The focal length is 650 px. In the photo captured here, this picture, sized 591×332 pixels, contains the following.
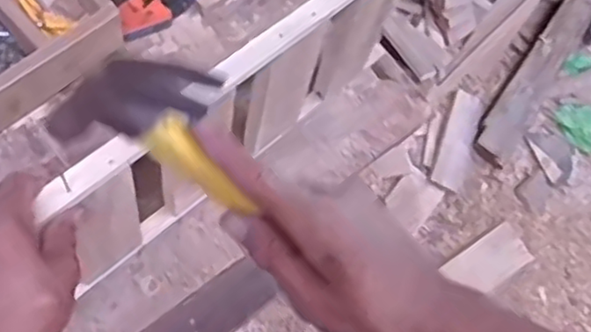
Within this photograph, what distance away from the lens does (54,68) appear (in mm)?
707

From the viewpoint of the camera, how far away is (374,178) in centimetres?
151.8

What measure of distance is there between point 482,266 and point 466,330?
1.259m

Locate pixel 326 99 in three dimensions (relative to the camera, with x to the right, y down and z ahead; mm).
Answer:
(37, -87, 850)

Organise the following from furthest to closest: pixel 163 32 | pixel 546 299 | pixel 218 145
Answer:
pixel 546 299 → pixel 163 32 → pixel 218 145

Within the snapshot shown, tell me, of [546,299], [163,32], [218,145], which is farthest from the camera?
[546,299]

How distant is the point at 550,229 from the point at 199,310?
0.979m

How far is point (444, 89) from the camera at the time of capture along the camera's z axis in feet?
5.472

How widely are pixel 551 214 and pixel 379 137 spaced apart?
995 millimetres

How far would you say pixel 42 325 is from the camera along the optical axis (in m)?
0.432

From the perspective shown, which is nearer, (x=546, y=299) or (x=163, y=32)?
(x=163, y=32)

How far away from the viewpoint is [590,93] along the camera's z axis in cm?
181.6

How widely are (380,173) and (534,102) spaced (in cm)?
47.2

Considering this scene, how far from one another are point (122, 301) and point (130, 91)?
42.6 centimetres

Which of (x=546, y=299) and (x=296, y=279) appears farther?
(x=546, y=299)

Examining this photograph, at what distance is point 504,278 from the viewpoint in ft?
5.279

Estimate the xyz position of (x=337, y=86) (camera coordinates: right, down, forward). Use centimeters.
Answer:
(5.1, -10.4, 85.1)

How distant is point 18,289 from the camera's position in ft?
1.406

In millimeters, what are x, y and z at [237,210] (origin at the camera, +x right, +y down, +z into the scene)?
(-36, 26, 390)

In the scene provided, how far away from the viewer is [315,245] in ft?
1.202

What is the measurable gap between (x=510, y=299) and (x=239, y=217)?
1.364 meters

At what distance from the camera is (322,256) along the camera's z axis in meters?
0.366
